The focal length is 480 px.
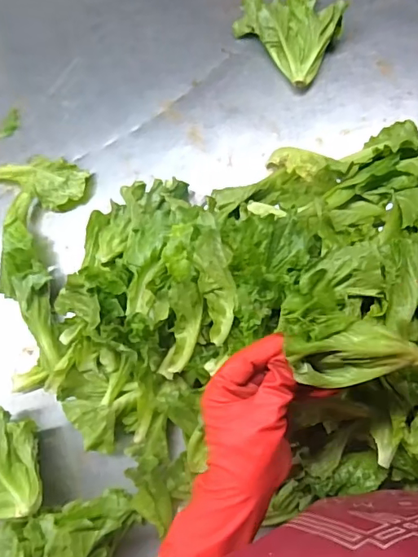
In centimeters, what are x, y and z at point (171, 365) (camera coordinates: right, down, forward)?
(-3.2, 7.8, 42.9)

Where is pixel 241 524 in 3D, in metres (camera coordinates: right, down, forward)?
(0.022, 0.167, 0.312)

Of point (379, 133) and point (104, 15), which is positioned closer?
point (379, 133)

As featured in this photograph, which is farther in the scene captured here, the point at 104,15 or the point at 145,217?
the point at 104,15

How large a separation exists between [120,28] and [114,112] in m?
0.105

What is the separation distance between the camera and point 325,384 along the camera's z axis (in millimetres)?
313

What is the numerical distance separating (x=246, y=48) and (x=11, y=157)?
11.23 inches

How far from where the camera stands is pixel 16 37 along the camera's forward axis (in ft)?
2.054

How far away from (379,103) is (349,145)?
56mm

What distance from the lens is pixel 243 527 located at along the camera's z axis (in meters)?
0.316

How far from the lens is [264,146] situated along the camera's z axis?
0.535 m

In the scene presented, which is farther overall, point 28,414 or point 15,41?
point 15,41

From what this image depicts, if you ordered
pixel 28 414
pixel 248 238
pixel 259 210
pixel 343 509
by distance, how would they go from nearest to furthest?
pixel 343 509 < pixel 248 238 < pixel 259 210 < pixel 28 414

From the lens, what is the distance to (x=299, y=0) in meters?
0.541

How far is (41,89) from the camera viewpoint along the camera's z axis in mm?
600

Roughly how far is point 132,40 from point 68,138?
13.8cm

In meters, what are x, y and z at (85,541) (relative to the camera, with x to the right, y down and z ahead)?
(-0.109, 0.232, 0.415)

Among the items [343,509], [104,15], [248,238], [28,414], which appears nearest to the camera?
[343,509]

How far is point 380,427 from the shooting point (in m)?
0.389

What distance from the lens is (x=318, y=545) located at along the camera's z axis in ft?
0.850

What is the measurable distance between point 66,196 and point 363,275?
1.077ft

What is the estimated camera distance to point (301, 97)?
53.8cm

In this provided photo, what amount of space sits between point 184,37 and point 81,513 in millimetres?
513
